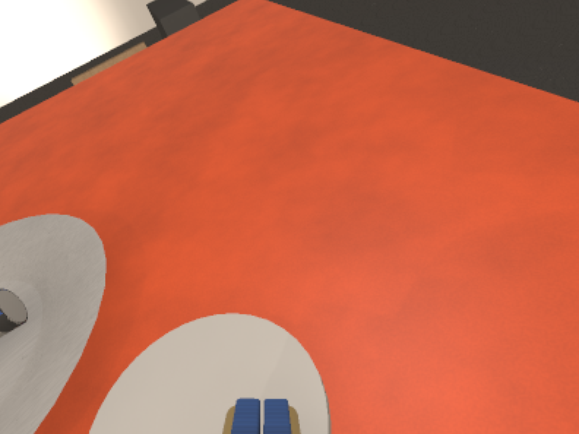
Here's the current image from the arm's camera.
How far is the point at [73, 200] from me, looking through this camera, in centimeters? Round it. 28 centimeters.
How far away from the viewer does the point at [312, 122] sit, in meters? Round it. 0.25 meters.
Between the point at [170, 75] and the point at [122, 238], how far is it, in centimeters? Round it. 26 centimeters.
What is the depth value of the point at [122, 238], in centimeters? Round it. 22 centimeters.
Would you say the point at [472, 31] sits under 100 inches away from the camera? Yes.
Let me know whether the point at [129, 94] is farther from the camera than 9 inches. Yes.
